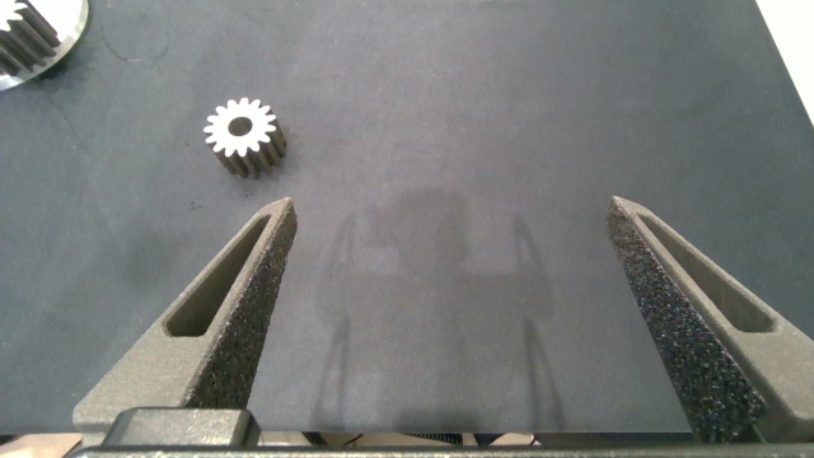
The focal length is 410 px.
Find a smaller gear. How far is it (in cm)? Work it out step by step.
Location: (244, 134)
Endpoints: (225, 106), (270, 171)
Apparent size = sqrt((270 - 225)^2 + (171 - 106)^2) = 79 px
Physical size: about 4.5 cm
Distance from the camera = focal length * physical size / apparent size = 410 * 4.5 / 79 = 23.4 cm
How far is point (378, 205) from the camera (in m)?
0.251
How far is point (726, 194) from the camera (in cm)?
26.0
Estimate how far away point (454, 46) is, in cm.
30.1
